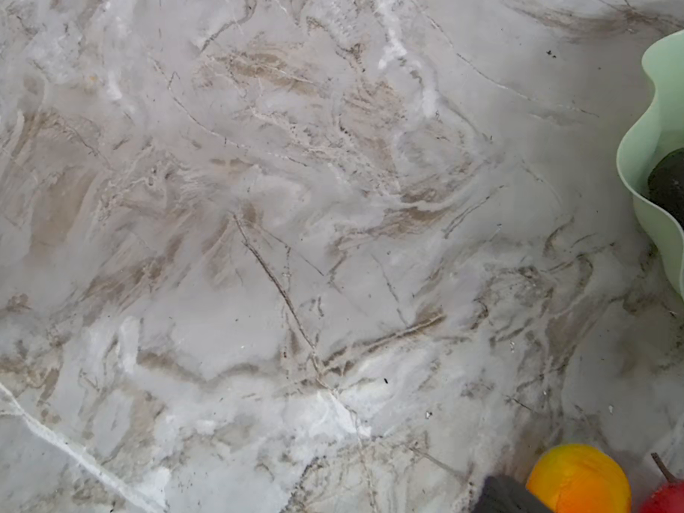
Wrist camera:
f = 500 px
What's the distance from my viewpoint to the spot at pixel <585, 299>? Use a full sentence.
From the viewpoint of this photo, the spot at pixel <585, 299> is 345 mm away.
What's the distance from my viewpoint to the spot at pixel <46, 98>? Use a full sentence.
From the viewpoint of this photo, the spot at pixel <46, 98> is 304 mm away.
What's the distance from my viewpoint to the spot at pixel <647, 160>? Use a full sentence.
From the viewpoint of this photo, the spot at pixel <647, 160> is 341 mm away.
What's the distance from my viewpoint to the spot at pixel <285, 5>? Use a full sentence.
From the viewpoint of this photo, the spot at pixel <285, 5> is 361 mm away.
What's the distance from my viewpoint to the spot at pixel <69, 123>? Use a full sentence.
From the viewpoint of this photo, the spot at pixel <69, 123> is 303 mm away.
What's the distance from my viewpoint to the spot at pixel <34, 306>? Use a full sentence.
From the viewpoint of this photo, the spot at pixel <34, 306> is 271 mm away.
